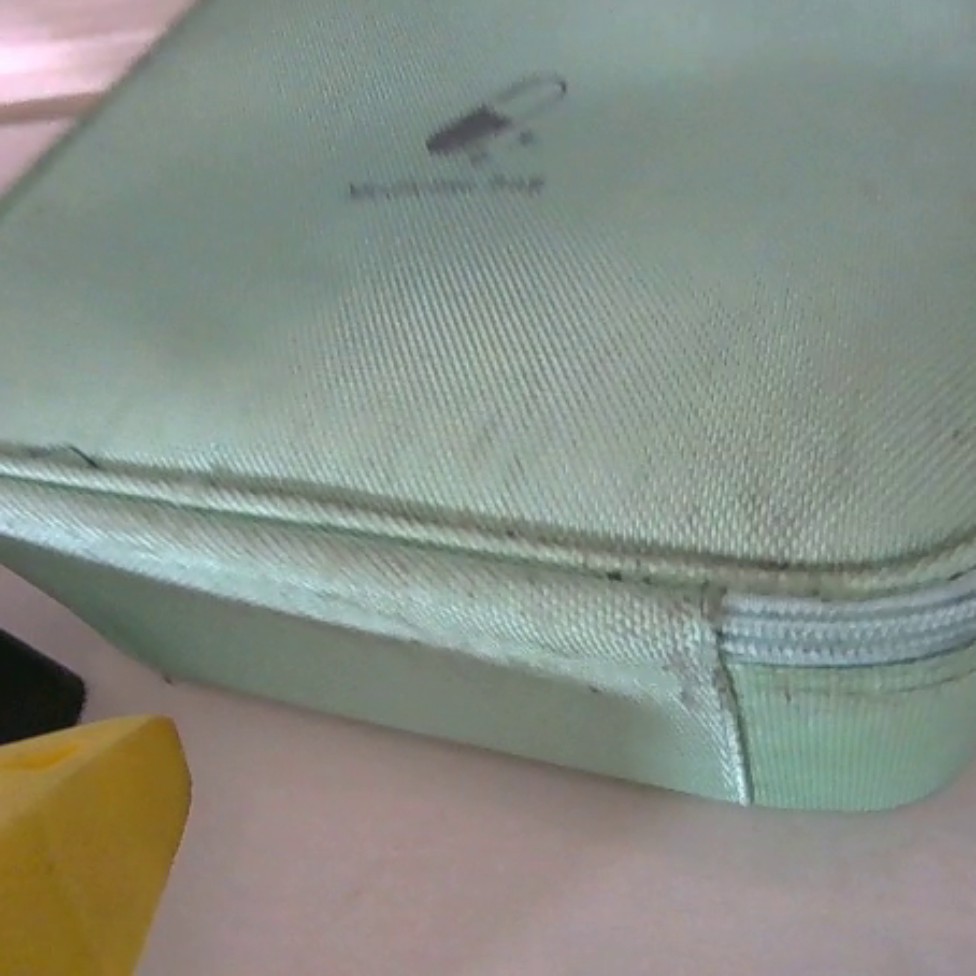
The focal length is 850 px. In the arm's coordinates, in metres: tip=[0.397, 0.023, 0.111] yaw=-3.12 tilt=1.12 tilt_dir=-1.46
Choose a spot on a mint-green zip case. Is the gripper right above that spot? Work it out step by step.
Mint-green zip case: at (557, 332)
Going straight down, the gripper lands at: (685, 917)
Gap right in the image ≈ -0.010 m
Gap up in the image ≈ 0.078 m
Image right, in the arm's axes = (cos(yaw), sin(yaw)) = (cos(-3.12), sin(-3.12)) = (-1.000, -0.022)
Image up, in the arm's axes = (-sin(yaw), cos(yaw)) = (0.022, -1.000)
Move = gap right × image right + gap up × image up = -0.010 × (-1.000, -0.022) + 0.078 × (0.022, -1.000) = (0.012, -0.078) m
New position = tip + move = (0.397, 0.023) + (0.012, -0.078) = (0.409, -0.055) m
Distance to move = √(0.012² + (-0.078)²) = 0.079 m
Lined up (within 0.02 m)? 0.079 ≥ 0.02, so no
